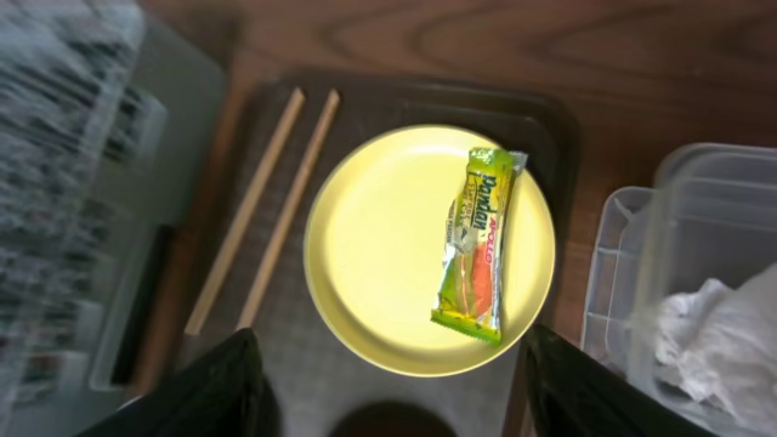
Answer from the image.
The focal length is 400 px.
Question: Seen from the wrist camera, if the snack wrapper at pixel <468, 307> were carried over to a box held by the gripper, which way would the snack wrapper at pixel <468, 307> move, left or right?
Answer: left

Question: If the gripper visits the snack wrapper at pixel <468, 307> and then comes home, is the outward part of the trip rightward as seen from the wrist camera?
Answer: yes

